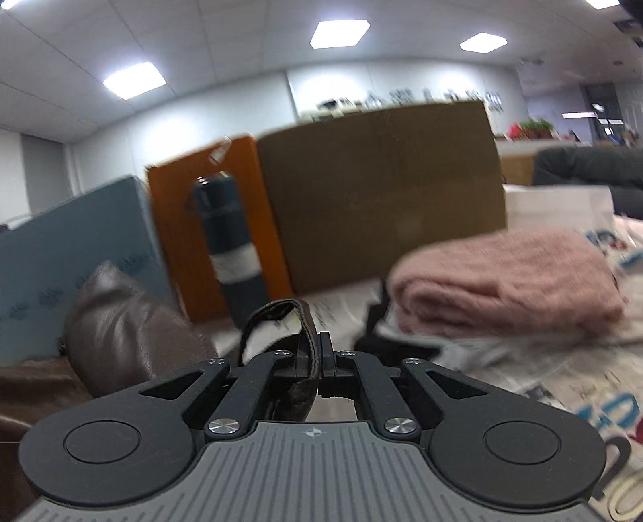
Question: Distance, point column 254, row 158 to point column 298, row 496 in inches? Format: JSON
Answer: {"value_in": 17.9}

Question: distance from the brown cardboard box near column 382, row 201 to the folded pink sweater near column 502, row 277 in inches? Format: JSON
Answer: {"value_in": 10.3}

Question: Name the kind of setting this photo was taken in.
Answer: An indoor room with ceiling light panels

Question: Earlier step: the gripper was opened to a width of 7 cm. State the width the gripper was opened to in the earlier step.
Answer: The gripper was opened to 7 cm.

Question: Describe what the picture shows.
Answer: A black and grey gripper faces a cluttered surface with a folded pink knit item, a dark bottle-like cylinder, brown leathery material and large brown, orange and blue-grey panels or boxes in a bright room.

